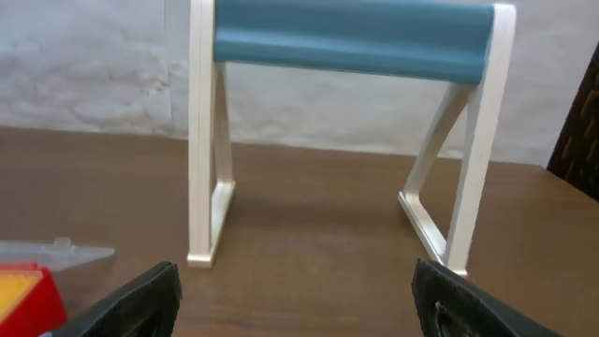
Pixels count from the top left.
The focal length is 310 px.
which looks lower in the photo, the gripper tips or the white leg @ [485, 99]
the gripper tips
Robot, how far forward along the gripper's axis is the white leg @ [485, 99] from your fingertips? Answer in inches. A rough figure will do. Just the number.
9
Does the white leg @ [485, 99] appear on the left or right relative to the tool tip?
right
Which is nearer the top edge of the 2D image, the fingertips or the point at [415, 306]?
the fingertips
